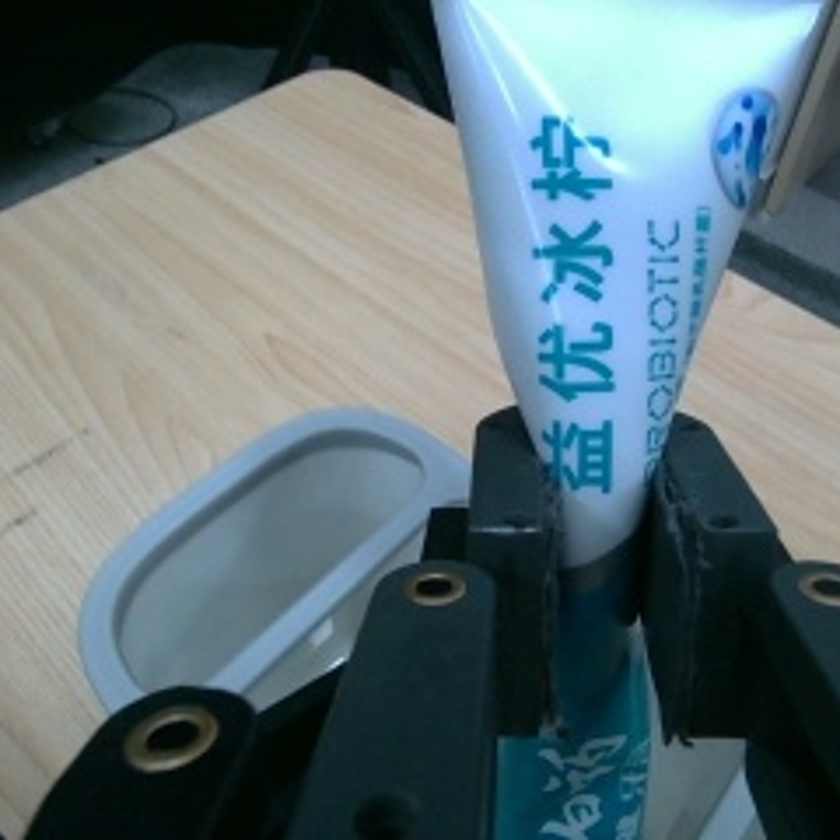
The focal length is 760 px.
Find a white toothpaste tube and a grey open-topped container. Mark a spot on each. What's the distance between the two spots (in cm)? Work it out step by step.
White toothpaste tube: pixel (603, 211), depth: about 7.7 cm
Grey open-topped container: pixel (253, 565), depth: about 17.4 cm
Difference across the image: about 8.8 cm
Depth difference = 17.4 - 7.7 = 9.7 cm
Straight-line distance = sqrt(difference across the image^2 + depth difference^2) = sqrt(8.8^2 + 9.7^2) = 13.1 cm
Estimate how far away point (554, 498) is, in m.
0.088
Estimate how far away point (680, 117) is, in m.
0.073
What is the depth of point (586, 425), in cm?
8.6
